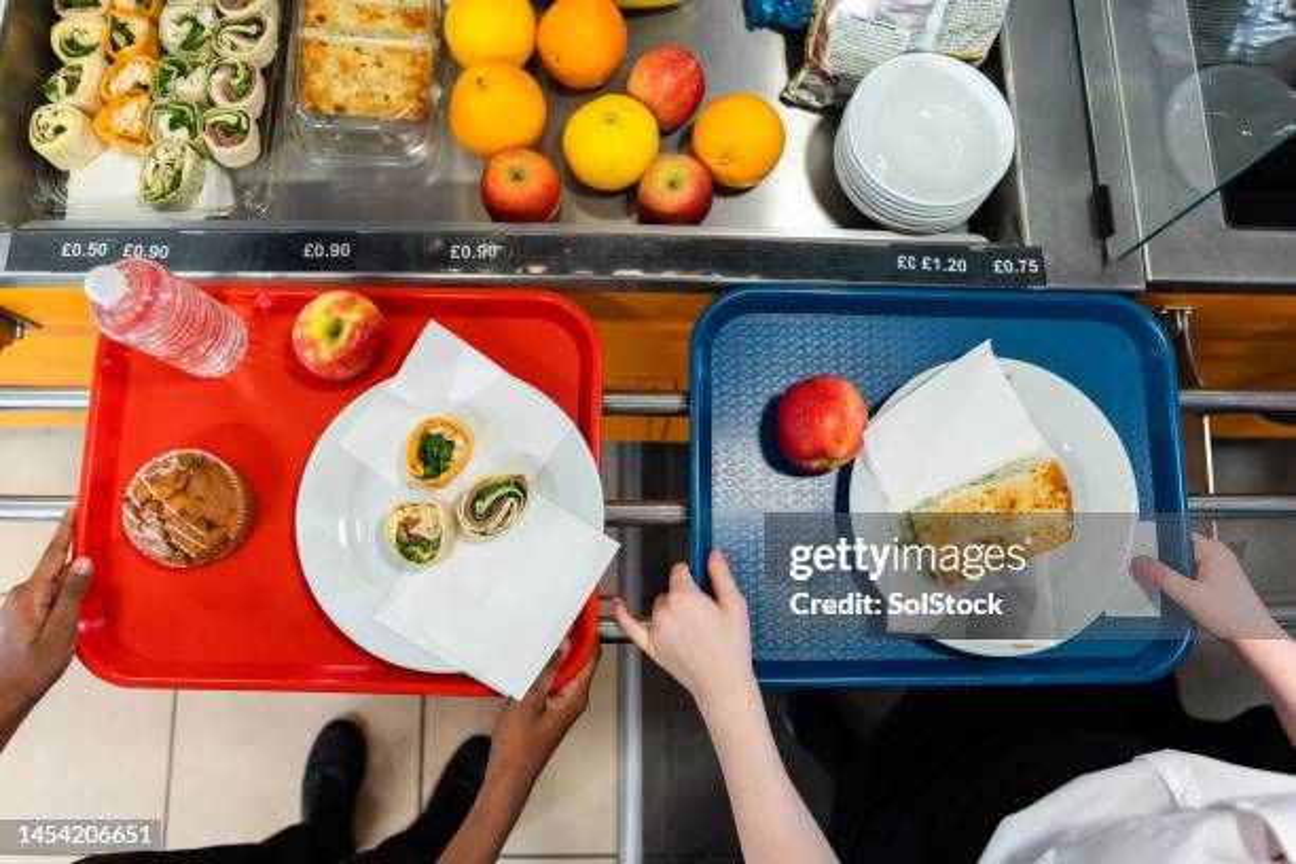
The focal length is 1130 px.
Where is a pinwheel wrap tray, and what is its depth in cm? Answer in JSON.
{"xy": [272, 456], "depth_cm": 93.9}
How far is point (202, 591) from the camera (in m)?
0.91
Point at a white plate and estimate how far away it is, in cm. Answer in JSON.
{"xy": [363, 543], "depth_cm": 90.7}
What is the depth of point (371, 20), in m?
1.01
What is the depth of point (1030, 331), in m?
0.97
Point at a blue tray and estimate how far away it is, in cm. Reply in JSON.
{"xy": [882, 365], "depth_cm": 96.1}
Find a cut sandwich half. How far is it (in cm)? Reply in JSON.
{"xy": [994, 519], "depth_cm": 90.5}
